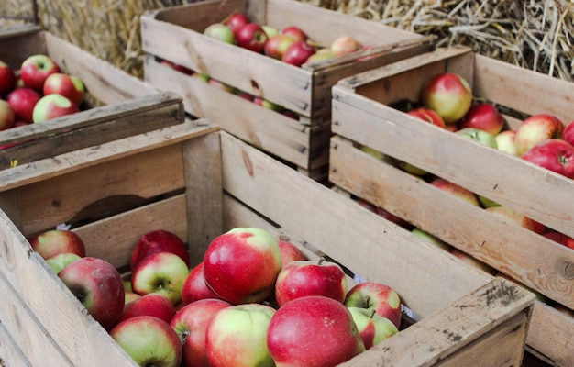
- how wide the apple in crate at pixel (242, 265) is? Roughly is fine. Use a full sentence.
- The real width of the apple in crate at pixel (242, 265) is roughly 8 centimetres.
